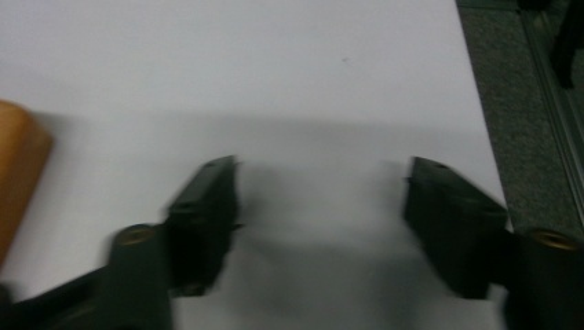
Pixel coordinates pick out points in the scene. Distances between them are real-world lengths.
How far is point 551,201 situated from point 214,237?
34.28 inches

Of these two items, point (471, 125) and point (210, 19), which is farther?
point (210, 19)

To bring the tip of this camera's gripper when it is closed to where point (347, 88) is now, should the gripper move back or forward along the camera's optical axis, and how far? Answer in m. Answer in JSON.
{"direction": "forward", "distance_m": 0.021}

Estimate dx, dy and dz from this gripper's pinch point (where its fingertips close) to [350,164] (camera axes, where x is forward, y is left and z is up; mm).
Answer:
(5, -14, 7)

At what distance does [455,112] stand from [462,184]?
6.7 centimetres

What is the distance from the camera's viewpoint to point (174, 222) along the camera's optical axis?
0.219 feet

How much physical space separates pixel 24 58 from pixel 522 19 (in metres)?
1.206

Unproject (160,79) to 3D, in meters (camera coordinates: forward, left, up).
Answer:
(0.135, 0.059, 0.039)

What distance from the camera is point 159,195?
0.112 metres

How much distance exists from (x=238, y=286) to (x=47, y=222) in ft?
0.243

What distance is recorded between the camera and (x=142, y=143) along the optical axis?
0.398ft

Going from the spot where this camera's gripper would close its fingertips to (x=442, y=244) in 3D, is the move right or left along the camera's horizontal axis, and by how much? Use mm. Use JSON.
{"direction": "right", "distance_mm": 28}

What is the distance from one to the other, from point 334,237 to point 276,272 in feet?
0.077

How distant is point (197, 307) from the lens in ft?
0.316

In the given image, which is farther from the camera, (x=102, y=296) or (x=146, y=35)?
(x=146, y=35)

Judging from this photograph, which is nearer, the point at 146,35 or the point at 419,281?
the point at 419,281

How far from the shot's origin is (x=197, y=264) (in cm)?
6.9

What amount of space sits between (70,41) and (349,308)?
0.565ft

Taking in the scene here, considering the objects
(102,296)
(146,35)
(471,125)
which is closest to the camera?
(102,296)

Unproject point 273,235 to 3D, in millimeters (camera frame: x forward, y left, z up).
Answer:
(106, 6, -25)

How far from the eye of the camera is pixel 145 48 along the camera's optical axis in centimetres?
14.3

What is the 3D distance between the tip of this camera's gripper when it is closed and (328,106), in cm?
3.7

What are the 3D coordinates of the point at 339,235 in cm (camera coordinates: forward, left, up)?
(10.6, -1.7, -2.5)

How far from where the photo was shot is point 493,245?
64 mm

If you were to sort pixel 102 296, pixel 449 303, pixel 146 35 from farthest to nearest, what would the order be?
1. pixel 146 35
2. pixel 449 303
3. pixel 102 296

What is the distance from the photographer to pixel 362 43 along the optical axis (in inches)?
5.71

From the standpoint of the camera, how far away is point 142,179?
4.52 inches
